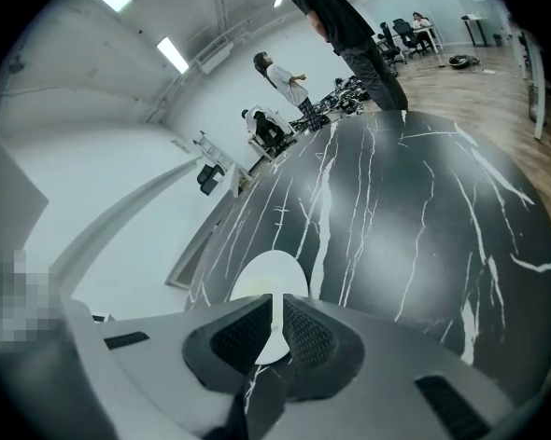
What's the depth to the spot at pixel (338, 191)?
Around 0.196 m.

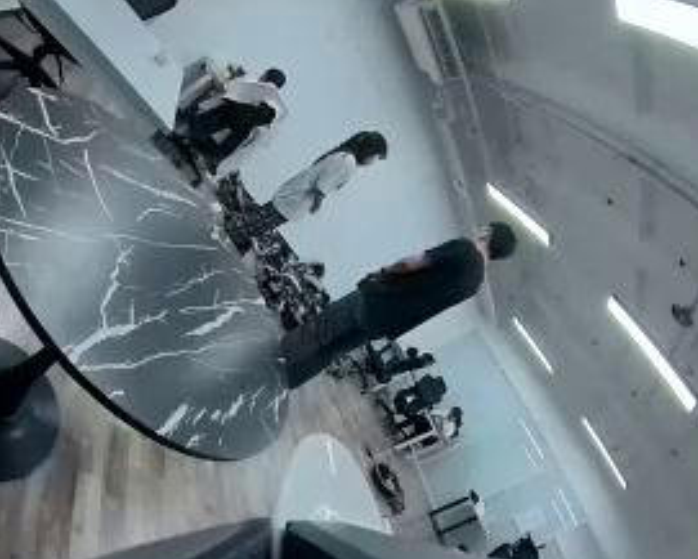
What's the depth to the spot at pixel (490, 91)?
Around 4.653 m.

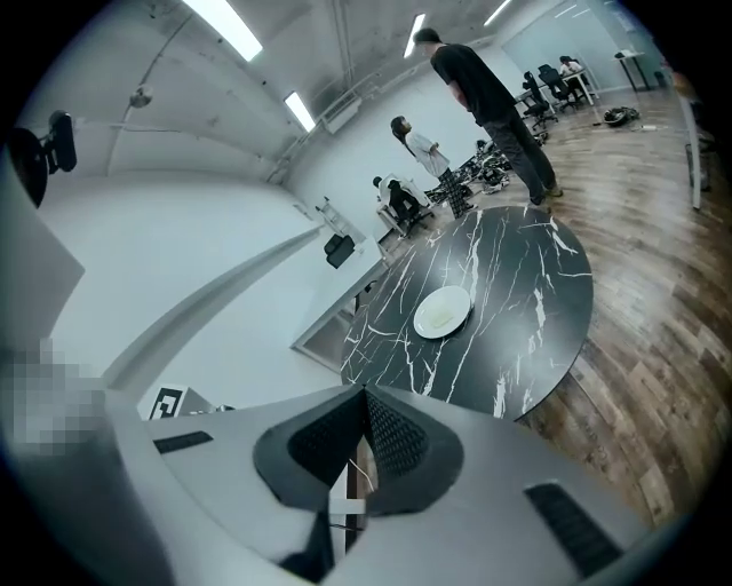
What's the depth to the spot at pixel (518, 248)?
Around 0.326 m.

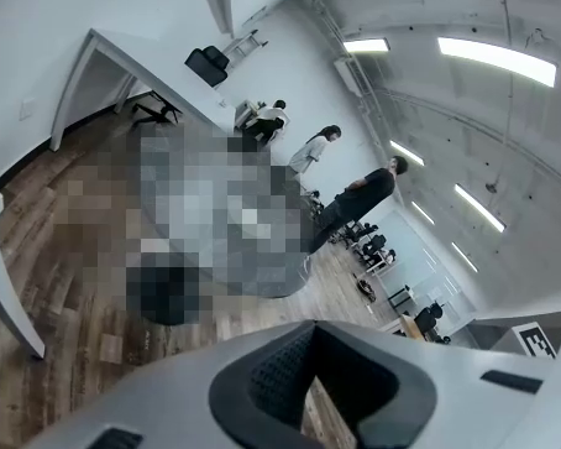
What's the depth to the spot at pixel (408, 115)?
Around 3.717 m.

